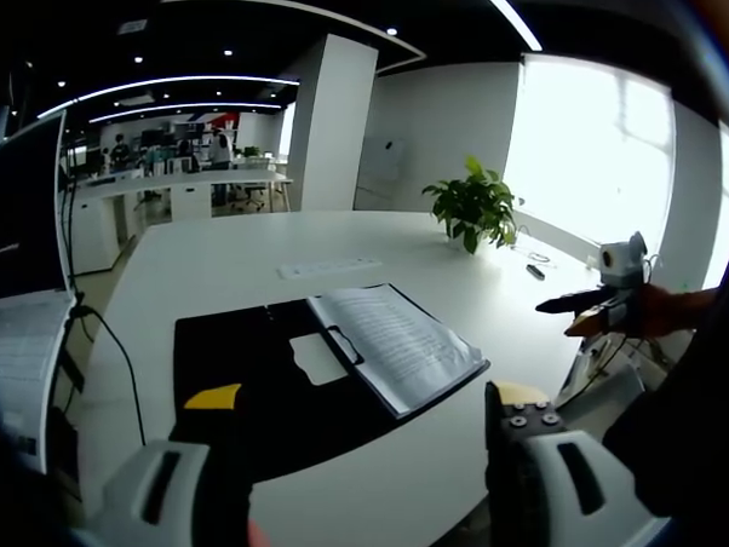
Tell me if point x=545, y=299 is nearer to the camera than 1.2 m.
yes

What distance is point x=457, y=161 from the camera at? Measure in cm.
about 263.6 cm

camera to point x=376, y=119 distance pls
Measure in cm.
about 353.8 cm

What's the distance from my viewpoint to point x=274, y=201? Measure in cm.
about 373.6 cm

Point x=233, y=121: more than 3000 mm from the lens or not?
yes

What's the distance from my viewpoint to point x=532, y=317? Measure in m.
about 0.578 m

